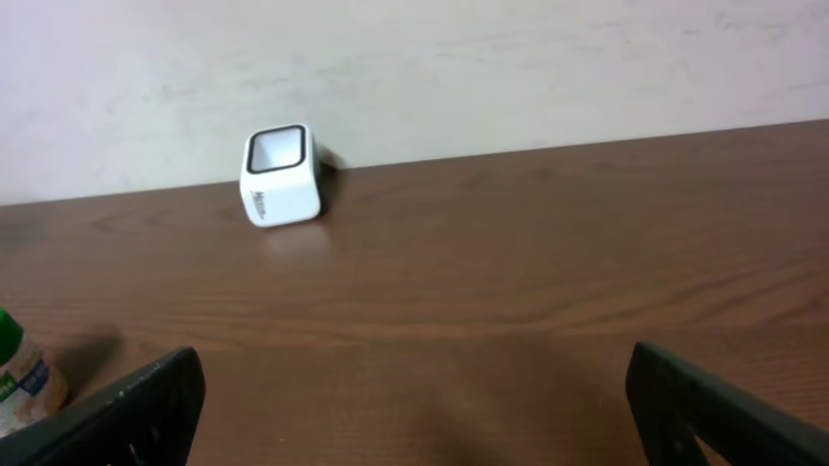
<question>How far does the bottle sit to either side of the jaws? Reply in plain English.</question>
<answer>Just about 27.9cm left.</answer>
<question>how far till the fingertips are even with the bottle
Reply in plain English.</question>
<answer>Estimated 15.8cm.</answer>
